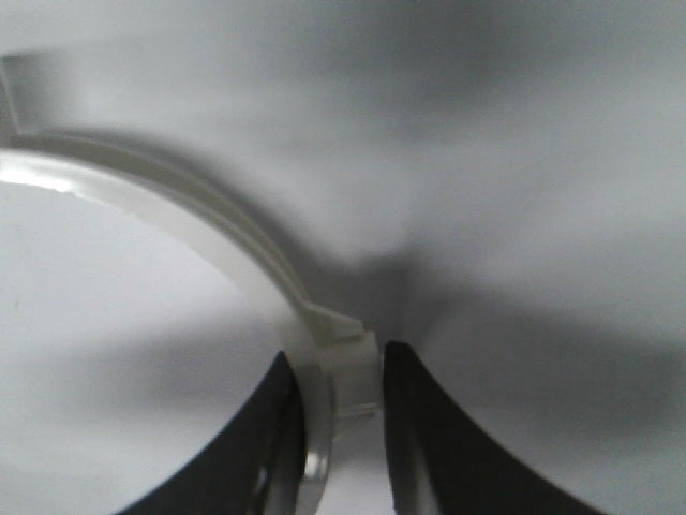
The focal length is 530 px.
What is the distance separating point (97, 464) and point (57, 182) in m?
0.074

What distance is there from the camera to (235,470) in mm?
72

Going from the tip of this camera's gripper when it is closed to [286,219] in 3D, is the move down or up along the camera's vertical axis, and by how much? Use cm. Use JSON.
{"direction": "up", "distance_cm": 3.8}

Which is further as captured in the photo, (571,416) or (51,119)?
(571,416)

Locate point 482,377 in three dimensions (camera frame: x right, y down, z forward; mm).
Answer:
(36, 33, 132)

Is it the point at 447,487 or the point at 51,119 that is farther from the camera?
the point at 51,119

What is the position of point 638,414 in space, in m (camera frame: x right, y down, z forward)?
(0.075, 0.043, 0.135)

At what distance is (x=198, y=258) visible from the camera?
0.123 meters

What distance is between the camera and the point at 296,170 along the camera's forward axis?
0.119 metres

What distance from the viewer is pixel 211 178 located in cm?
11.6

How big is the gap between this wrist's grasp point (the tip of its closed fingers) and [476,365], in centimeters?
3.4

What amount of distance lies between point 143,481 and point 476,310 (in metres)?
0.094

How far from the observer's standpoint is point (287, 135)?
11.7 centimetres

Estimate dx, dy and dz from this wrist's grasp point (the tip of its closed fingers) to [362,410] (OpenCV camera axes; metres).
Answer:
(0.002, 0.003, -0.004)

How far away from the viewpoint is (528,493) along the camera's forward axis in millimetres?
63

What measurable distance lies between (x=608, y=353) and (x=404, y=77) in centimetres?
8.2

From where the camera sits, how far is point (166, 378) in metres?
0.132

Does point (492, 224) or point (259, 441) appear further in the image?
point (492, 224)

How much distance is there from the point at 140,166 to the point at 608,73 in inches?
3.88

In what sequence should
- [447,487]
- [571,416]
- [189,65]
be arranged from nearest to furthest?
1. [447,487]
2. [189,65]
3. [571,416]

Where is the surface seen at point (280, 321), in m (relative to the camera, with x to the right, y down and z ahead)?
(-0.012, 0.016, 0.108)

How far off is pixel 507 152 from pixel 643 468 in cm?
9.1

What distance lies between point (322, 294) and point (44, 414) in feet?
0.250

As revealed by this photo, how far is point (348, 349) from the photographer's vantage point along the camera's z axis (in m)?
0.110

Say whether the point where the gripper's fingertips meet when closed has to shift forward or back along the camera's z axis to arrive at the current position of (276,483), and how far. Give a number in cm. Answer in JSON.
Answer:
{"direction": "back", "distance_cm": 5.0}

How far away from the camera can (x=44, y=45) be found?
0.349ft

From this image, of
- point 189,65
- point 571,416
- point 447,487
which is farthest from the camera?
point 571,416
